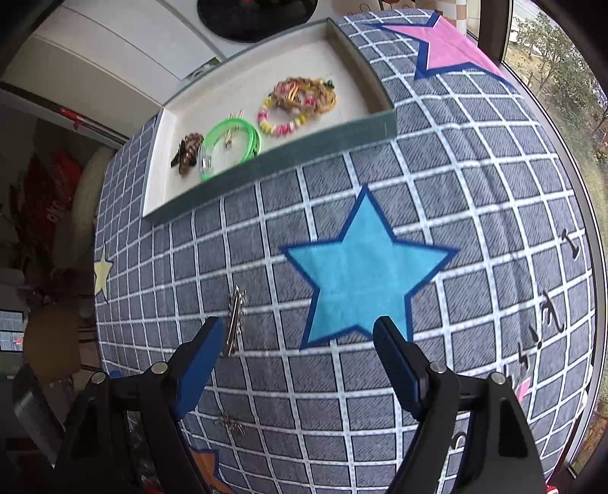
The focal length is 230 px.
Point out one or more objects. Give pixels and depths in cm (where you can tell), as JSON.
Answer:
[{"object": "trinket", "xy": [230, 422], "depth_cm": 19.6}, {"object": "tray", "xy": [288, 151], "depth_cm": 17.7}, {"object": "dark clip", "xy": [186, 151], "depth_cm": 23.3}, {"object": "green bangle", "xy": [231, 146]}, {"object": "blue star", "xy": [364, 281], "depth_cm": 16.7}]

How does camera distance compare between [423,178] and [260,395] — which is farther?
[260,395]

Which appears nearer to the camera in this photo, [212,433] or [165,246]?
[212,433]

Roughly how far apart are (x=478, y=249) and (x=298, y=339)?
158mm

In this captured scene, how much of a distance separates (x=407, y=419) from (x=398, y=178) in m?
0.192

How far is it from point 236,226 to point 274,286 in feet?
0.230

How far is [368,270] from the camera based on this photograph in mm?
166

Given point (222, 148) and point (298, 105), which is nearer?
point (298, 105)

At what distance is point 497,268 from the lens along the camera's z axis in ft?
0.414

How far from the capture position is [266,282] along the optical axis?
197mm

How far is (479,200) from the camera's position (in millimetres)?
136

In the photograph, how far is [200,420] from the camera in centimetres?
21.1

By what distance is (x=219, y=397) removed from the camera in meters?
0.203

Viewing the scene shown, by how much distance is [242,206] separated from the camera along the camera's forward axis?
216mm

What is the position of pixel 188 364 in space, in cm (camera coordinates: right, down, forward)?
(-4.0, 3.8, 7.3)

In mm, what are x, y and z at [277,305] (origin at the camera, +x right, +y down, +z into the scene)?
(-17, 38, 191)

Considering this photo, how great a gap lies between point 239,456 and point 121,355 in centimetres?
26.5

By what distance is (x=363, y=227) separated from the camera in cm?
17.2
